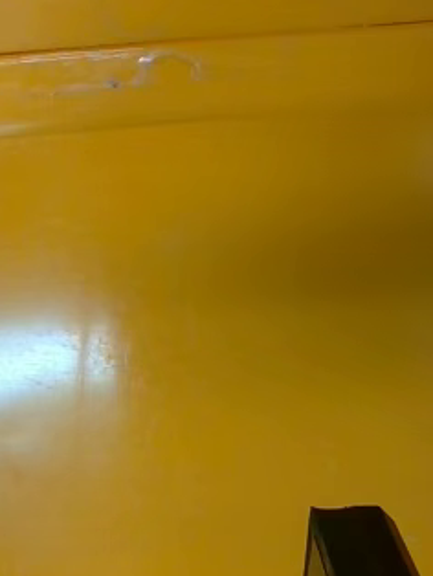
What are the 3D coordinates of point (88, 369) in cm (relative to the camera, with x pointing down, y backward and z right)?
(2.6, -23.5, -4.1)

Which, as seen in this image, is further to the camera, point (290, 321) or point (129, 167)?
point (290, 321)

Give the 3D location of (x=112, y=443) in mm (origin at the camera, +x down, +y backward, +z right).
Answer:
(52, -253, -36)

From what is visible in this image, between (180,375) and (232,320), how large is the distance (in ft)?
0.087

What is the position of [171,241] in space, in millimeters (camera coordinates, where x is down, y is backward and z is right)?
(-14, -211, -13)

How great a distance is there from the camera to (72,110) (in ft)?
0.397

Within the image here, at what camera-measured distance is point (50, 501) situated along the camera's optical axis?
266mm

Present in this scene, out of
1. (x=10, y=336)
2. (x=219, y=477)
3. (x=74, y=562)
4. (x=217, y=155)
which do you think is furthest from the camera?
(x=74, y=562)

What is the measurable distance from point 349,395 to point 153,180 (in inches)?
3.97

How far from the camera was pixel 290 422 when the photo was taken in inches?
9.95

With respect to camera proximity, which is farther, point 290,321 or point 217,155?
point 290,321

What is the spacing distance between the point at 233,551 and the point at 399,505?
63mm

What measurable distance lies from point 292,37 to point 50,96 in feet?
0.138

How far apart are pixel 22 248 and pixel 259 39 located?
11.6 centimetres

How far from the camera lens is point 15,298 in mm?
218

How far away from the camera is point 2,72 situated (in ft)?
0.381

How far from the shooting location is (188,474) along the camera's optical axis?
0.863 ft

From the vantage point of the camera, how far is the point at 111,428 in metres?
0.249

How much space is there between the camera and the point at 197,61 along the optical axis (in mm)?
118

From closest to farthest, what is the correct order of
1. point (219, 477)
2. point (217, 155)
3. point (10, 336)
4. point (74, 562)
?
point (217, 155) → point (10, 336) → point (219, 477) → point (74, 562)

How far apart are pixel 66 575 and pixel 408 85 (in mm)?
238

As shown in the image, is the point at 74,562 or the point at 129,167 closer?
the point at 129,167

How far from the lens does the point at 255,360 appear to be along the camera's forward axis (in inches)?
9.33
